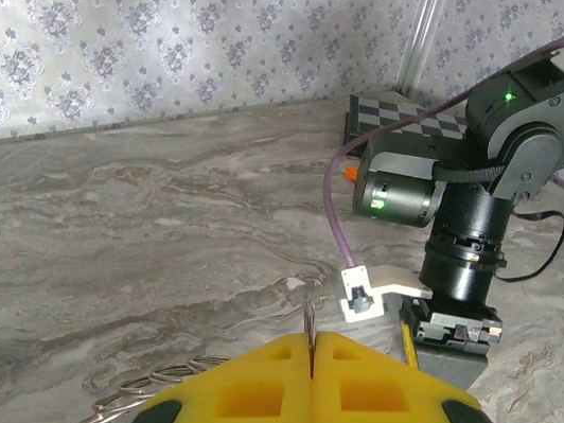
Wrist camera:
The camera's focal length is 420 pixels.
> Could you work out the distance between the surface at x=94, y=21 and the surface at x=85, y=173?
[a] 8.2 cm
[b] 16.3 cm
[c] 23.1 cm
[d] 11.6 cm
c
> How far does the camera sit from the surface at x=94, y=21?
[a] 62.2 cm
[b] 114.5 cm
a
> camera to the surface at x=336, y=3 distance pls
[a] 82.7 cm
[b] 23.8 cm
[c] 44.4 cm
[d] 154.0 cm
a
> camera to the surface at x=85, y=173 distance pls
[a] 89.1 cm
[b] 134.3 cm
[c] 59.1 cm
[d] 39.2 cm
c
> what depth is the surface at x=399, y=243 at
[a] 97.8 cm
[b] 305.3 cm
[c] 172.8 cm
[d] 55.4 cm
d
